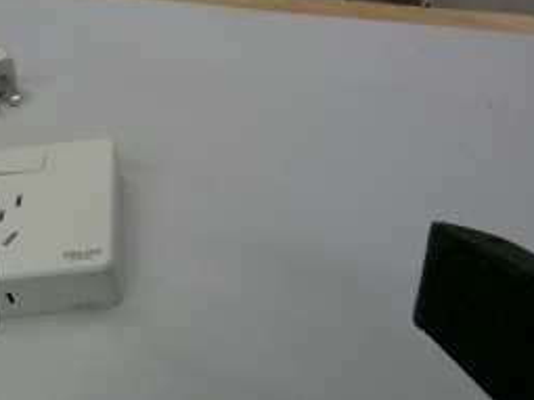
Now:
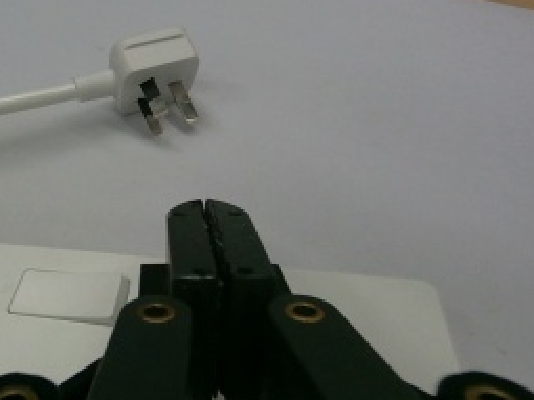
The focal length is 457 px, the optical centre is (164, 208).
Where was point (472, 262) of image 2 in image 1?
[165, 141]
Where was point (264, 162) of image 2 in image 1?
[61, 114]
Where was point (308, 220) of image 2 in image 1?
[81, 137]
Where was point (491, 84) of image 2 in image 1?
[207, 54]
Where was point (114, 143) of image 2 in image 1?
out of view
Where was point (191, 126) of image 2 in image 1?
[17, 102]
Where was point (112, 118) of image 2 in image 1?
out of view
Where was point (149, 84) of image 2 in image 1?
out of view
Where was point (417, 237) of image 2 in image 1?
[139, 135]
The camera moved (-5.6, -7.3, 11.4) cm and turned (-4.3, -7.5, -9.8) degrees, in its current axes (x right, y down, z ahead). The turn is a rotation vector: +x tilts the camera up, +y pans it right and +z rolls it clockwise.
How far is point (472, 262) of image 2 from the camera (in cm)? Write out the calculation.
In image 1: (165, 141)
Lens distortion: small
Without the rotation = (165, 141) rotated by (4.3, 7.5, 9.8) degrees = (240, 111)
Shift in x = 240 - 472 = -232 px
Pixels from centre = 240 - 164 = 76 px
Depth = (focal length · move right - pixels from centre · move ahead) / shift = (457 · (-5.6) - 76 · 11.4) / (-232) = (-2559.2 - 866.4) / (-232) = -3425.6 / (-232) = 14.8 cm
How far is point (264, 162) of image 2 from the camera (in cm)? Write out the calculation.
In image 1: (61, 114)
Lens distortion: small
Without the rotation = (61, 114) rotated by (4.3, 7.5, 9.8) degrees = (141, 69)
Shift in x = 141 - 264 = -123 px
Pixels from centre = 141 - 164 = -23 px
Depth = (focal length · move right - pixels from centre · move ahead) / shift = (457 · (-5.6) - (-23) · 11.4) / (-123) = (-2559.2 - (-262.2)) / (-123) = -2297 / (-123) = 18.7 cm
